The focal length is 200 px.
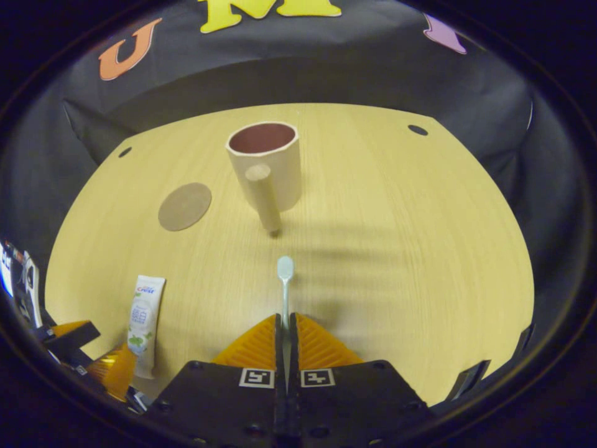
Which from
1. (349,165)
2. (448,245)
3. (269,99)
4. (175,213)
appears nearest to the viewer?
(448,245)

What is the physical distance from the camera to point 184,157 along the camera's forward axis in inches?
13.53

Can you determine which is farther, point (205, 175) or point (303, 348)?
point (205, 175)

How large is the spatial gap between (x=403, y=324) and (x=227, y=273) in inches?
7.94

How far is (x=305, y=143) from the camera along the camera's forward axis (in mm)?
341

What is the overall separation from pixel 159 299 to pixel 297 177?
0.757 feet

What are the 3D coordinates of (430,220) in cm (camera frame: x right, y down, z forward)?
(18.4, -0.7, 23.5)

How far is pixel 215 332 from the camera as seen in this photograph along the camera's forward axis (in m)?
0.165

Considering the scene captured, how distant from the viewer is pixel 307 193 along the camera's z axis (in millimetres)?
268

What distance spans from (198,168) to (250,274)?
0.244m

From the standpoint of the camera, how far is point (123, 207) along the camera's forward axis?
0.896 feet

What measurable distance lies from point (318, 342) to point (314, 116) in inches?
19.18

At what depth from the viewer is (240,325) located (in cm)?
17.1

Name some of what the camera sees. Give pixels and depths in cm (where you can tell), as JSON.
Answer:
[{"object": "toothpaste tube", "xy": [144, 323], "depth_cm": 14.3}, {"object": "coaster", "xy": [185, 206], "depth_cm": 26.4}, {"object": "toothbrush", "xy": [285, 280], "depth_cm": 14.6}, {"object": "cup", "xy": [272, 162]}]

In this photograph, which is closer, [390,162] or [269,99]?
[390,162]

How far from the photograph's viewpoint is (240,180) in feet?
0.712

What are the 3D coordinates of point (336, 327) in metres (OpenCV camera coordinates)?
(0.038, 0.113, 0.168)

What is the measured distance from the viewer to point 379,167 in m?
0.298
